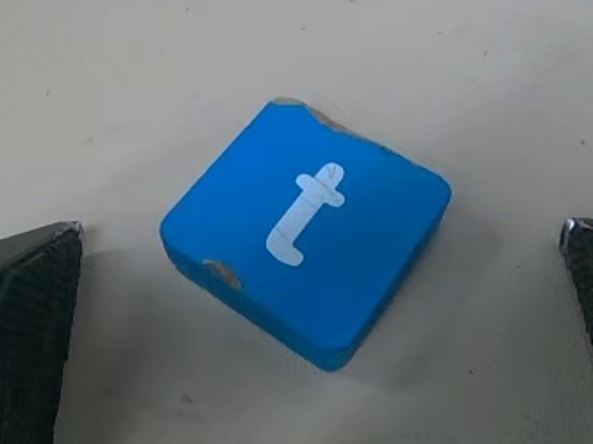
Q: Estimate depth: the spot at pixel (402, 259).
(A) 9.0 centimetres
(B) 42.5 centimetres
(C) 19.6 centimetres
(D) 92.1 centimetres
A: A
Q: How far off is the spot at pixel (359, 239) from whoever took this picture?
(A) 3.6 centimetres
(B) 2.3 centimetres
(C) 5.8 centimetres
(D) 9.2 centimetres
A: D
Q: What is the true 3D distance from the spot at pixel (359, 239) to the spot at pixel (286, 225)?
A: 1.0 centimetres
